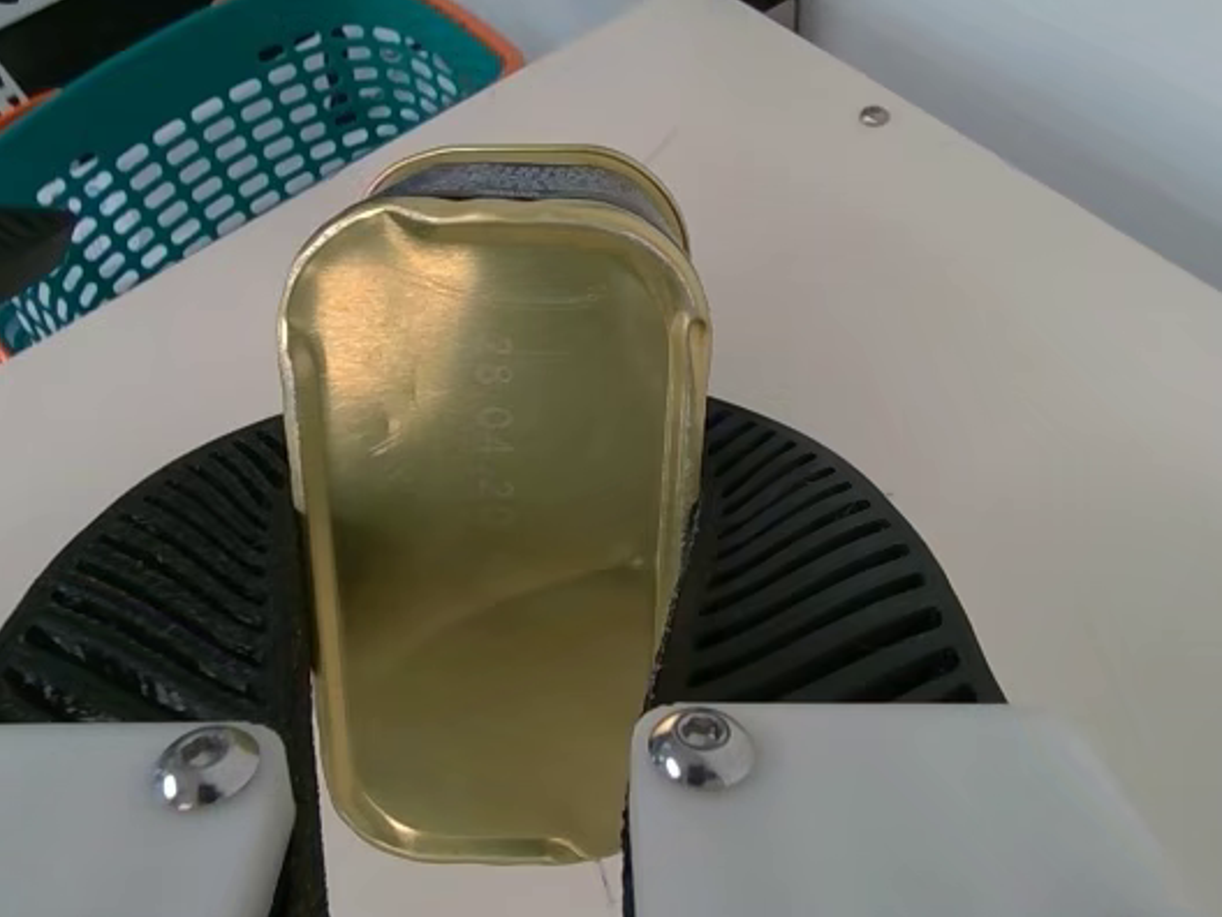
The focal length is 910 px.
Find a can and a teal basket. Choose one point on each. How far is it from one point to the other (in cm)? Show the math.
Can: at (494, 323), depth ~ 9.4 cm
Teal basket: at (258, 96), depth ~ 75.2 cm
Offset in the image plane ~ 36.2 cm
Depth offset = 75.2 - 9.4 = 65.8 cm
Straight-line distance = sqrt(offset in the image plane**2 + depth offset**2) = sqrt(36.2**2 + 65.8**2) = 75.1 cm
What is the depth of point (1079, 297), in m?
0.371
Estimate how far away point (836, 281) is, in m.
0.400
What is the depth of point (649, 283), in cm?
9.3
